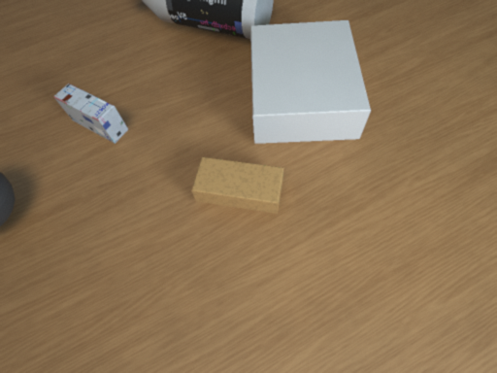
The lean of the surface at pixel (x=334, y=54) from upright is 90 deg.
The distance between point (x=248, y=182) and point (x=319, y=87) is 11.1 cm.
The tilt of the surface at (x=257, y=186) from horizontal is 0 deg.
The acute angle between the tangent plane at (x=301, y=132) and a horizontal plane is 90 deg.
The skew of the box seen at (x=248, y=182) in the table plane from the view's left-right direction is 11 deg.
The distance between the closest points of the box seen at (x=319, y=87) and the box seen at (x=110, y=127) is 13.3 cm.
